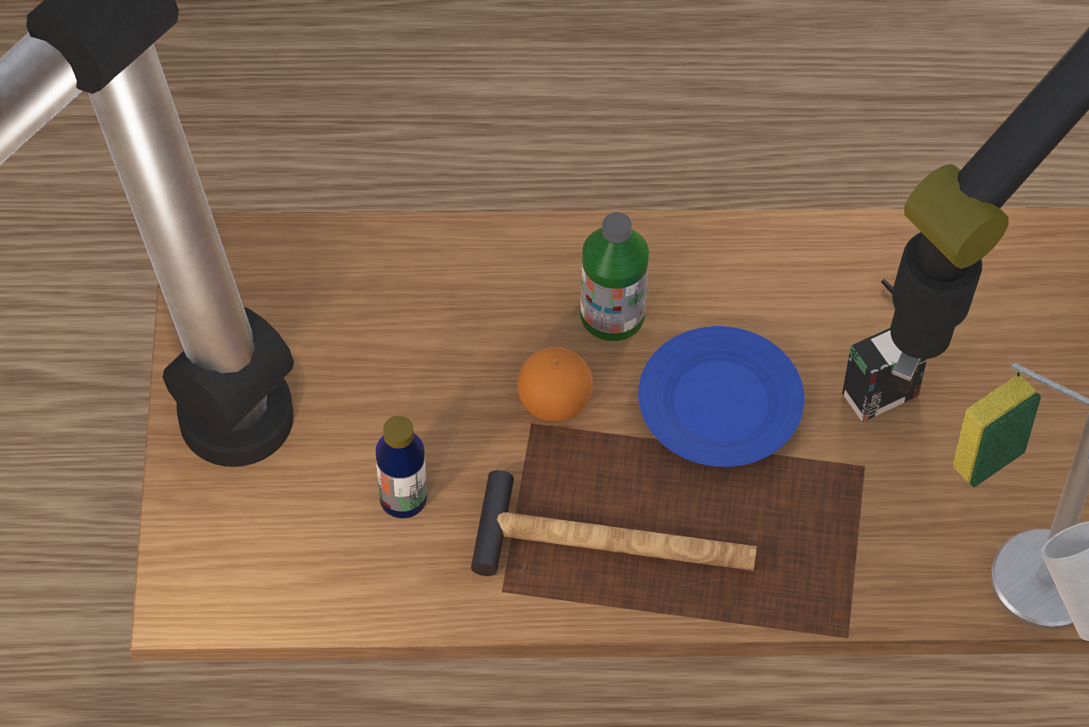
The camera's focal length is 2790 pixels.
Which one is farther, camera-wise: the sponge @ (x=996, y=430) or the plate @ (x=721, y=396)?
plate
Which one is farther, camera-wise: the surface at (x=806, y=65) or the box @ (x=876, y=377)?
surface at (x=806, y=65)
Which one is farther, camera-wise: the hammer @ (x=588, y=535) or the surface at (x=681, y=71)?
surface at (x=681, y=71)
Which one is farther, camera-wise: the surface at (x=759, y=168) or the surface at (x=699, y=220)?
surface at (x=759, y=168)
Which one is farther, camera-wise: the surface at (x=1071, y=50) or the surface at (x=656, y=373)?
surface at (x=656, y=373)
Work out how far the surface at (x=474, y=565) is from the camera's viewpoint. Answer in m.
2.81
